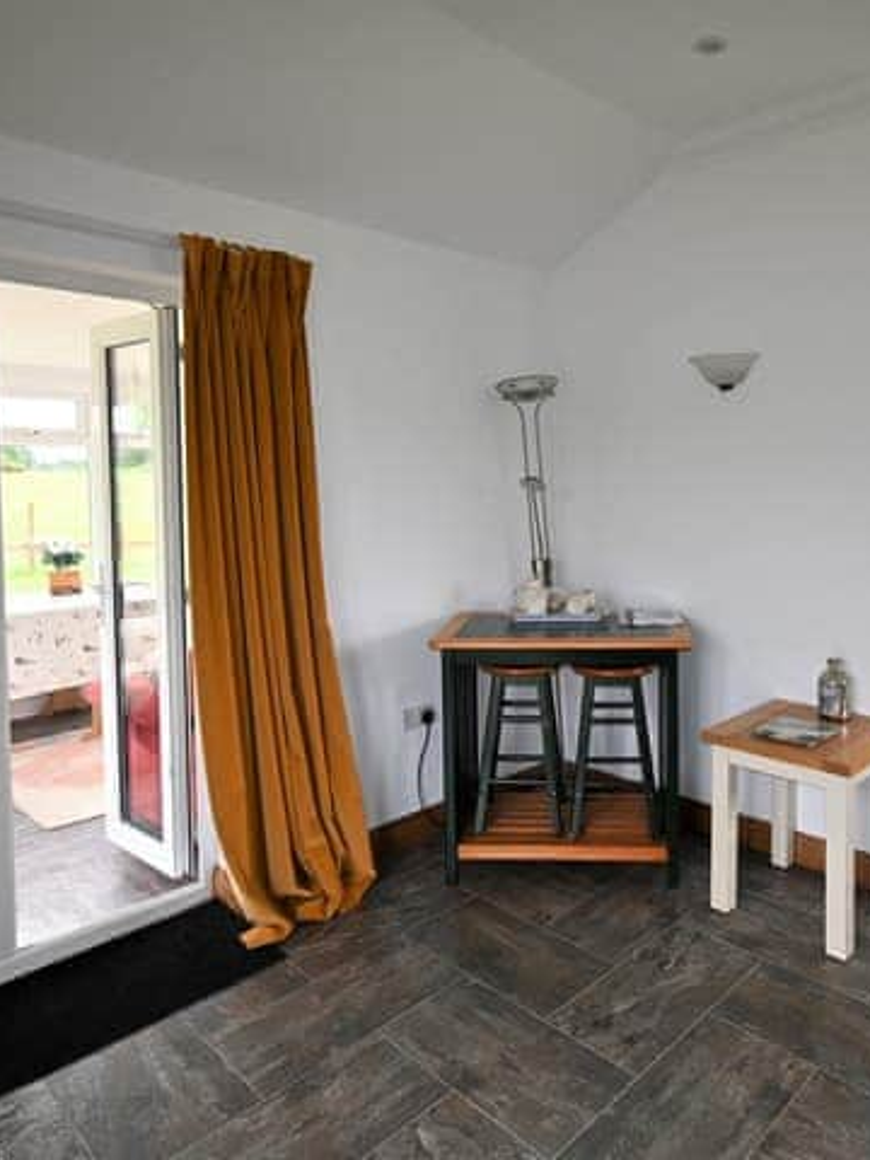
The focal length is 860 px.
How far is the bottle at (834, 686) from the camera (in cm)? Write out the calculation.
Opposite edges: (834, 657), (834, 722)
Real size: about 22.1 cm
Apparent size = 722 - 657 = 65 px
Distance from the camera = focal length * real size / apparent size = 860 * 22.1 / 65 = 292.4 cm
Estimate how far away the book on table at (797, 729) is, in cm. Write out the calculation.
Opposite edges: (755, 727), (835, 737)
Real size: about 26.3 cm
Apparent size = sqrt((835 - 755)^2 + (737 - 727)^2) = 81 px
Distance from the camera = focal length * real size / apparent size = 860 * 26.3 / 81 = 279.2 cm
